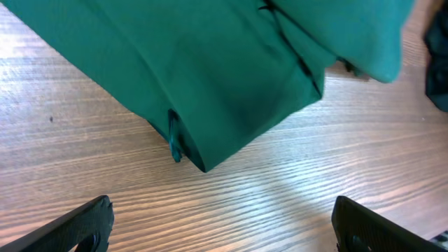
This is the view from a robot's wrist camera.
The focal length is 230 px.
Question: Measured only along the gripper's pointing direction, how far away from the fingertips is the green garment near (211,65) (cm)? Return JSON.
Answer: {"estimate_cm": 14.0}

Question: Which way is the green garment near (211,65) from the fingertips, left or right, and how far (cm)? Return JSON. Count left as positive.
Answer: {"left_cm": 1.2}

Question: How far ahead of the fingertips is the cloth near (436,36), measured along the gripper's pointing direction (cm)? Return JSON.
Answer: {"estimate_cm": 30.3}

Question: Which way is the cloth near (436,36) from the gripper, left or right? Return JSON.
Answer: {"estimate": "right"}

